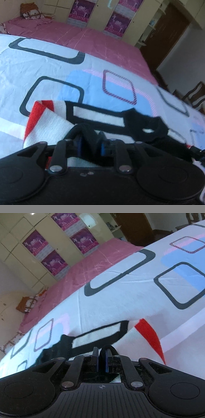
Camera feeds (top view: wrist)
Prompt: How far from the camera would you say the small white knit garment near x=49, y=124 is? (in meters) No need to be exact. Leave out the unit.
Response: 0.15

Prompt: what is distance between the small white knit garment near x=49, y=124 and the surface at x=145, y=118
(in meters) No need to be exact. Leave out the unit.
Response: 0.22

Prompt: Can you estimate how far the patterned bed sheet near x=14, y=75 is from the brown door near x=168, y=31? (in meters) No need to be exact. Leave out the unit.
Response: 3.35

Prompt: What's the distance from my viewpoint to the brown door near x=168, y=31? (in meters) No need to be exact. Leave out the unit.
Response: 2.29

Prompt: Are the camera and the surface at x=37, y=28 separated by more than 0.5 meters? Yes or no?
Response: Yes

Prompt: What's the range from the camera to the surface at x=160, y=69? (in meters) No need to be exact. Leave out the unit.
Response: 3.12

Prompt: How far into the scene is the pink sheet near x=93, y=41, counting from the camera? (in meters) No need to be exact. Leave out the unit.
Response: 1.15

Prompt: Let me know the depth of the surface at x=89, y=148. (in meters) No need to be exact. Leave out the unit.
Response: 0.13

